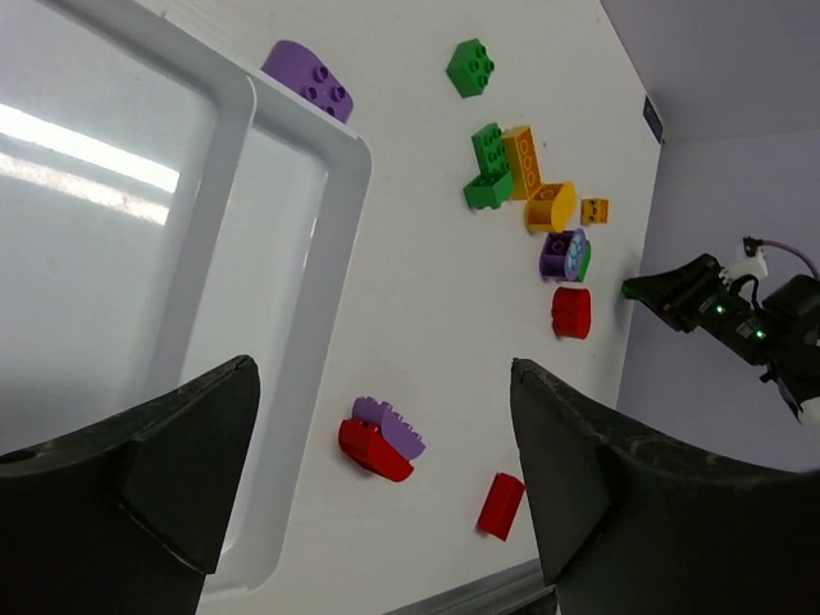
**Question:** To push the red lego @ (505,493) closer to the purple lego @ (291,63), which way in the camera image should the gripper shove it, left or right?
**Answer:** left

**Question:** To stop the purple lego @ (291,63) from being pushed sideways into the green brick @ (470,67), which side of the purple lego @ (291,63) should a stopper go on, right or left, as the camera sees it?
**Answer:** right

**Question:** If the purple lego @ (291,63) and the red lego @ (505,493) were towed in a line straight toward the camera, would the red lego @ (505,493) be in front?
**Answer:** no

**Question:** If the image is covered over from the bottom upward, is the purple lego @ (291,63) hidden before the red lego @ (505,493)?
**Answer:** no

